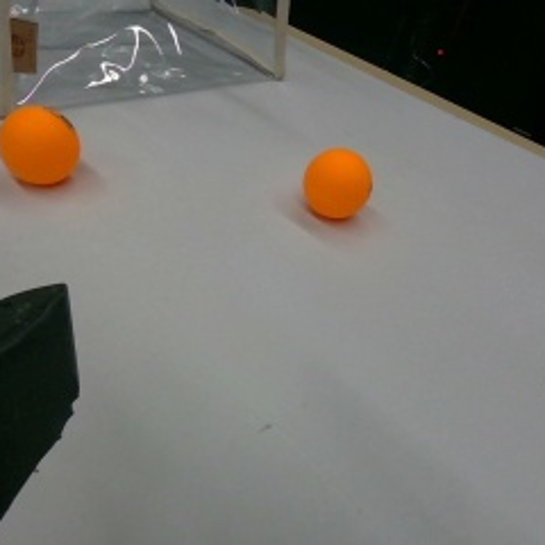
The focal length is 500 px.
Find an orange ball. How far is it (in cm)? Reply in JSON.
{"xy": [39, 146], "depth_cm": 24.5}
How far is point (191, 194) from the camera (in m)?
0.286
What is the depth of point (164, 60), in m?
0.437
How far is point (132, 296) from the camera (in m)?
0.217
